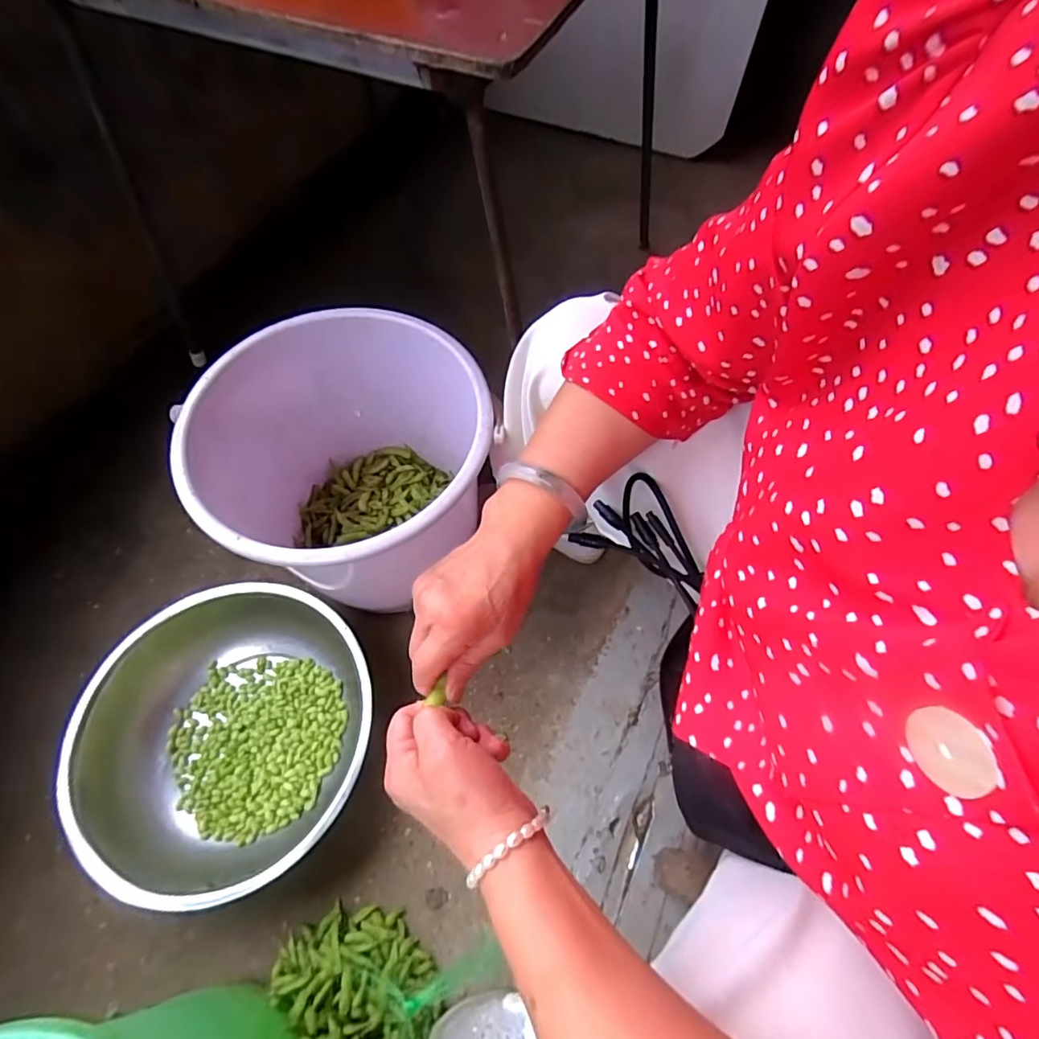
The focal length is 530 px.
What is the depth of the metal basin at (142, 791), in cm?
68.9
